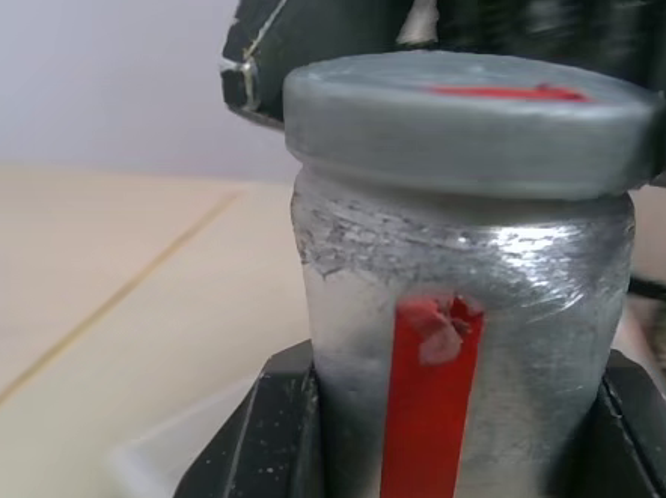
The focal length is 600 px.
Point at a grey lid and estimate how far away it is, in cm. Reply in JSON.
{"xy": [507, 127], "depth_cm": 5.6}
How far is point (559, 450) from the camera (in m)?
0.075
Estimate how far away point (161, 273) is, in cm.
47.7
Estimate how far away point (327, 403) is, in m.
0.078
